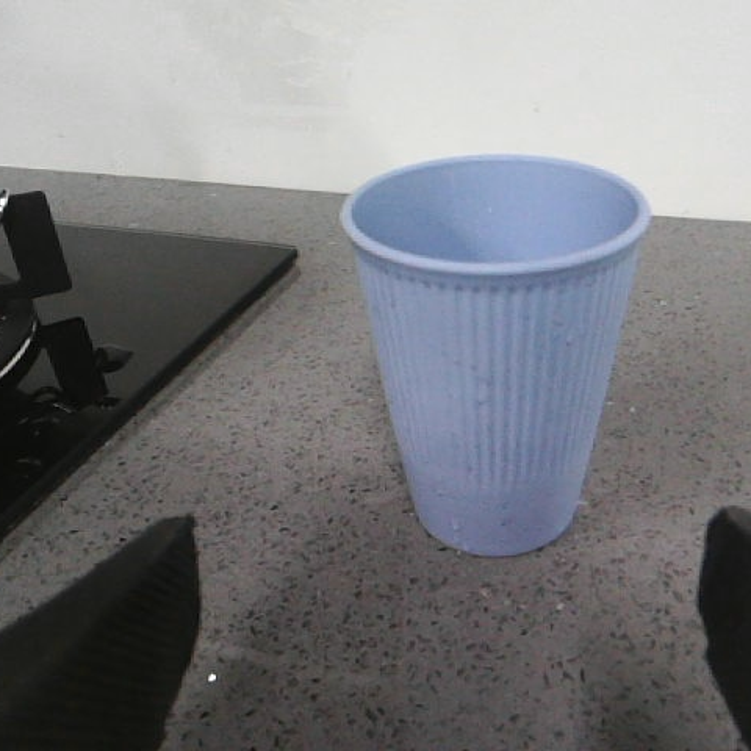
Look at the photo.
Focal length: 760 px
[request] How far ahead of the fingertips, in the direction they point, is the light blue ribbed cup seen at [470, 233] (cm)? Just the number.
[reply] 12.8
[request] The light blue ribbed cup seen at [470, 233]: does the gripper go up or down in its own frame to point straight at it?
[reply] up
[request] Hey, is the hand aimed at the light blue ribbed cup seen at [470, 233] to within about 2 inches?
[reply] Yes.
